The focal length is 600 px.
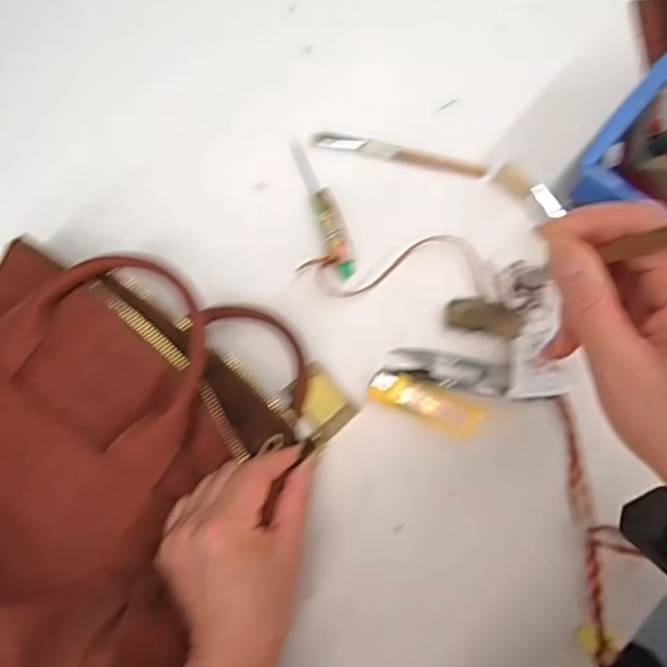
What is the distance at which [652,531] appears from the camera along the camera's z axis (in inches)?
11.69

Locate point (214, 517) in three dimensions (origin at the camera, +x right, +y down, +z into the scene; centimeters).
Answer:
(-6.4, 9.8, 34.3)

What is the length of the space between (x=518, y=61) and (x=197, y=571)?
1.365 ft

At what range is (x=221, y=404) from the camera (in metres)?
0.391

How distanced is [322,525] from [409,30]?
0.374m

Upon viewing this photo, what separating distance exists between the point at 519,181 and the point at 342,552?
286 millimetres

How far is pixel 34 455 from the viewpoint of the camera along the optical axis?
358 millimetres

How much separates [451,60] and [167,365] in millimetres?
313

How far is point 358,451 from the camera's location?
415 mm

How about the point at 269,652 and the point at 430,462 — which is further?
the point at 430,462

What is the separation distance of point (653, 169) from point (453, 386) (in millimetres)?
193

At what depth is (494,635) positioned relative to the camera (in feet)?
1.303

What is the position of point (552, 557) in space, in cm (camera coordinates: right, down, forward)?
(14.0, 14.0, 38.8)

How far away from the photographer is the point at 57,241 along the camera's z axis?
0.443m

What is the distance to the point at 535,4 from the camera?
1.465ft

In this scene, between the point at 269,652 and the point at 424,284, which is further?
the point at 424,284

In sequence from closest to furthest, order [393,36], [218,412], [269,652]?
1. [269,652]
2. [218,412]
3. [393,36]

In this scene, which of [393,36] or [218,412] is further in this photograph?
[393,36]

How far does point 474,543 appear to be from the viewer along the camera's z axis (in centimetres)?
40.0

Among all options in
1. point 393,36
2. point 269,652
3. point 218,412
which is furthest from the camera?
point 393,36

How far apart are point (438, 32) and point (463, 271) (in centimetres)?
19.6

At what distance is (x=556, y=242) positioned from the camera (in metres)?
0.250

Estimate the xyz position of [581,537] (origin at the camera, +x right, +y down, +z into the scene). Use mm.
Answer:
(159, 128, 386)
